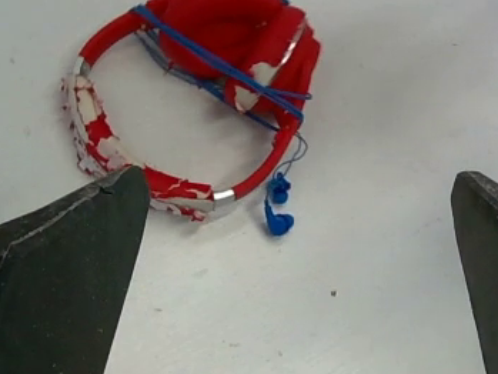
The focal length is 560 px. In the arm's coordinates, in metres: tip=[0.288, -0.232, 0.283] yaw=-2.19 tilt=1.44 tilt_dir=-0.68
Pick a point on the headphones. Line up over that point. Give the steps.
Headphones: at (231, 36)
Spot straight below the gripper: (140, 338)
Error right in the picture: about 0.024 m
Error up in the picture: about 0.210 m
Picture right, in the arm's axes = (cos(yaw), sin(yaw)) = (cos(-2.19), sin(-2.19)) = (-0.580, -0.814)
Picture up, in the arm's axes = (-sin(yaw), cos(yaw)) = (0.814, -0.580)
Move = error right * picture right + error up * picture up = 0.024 * (-0.580, -0.814) + 0.210 * (0.814, -0.580) = (0.157, -0.141) m
Target = tip + move = (0.288, -0.232) + (0.157, -0.141) = (0.445, -0.373) m
Length of the move = sqrt(0.157^2 + (-0.141)^2) = 0.211 m
Lined up before the move (within 0.02 m)? 0.211 >= 0.02, so no
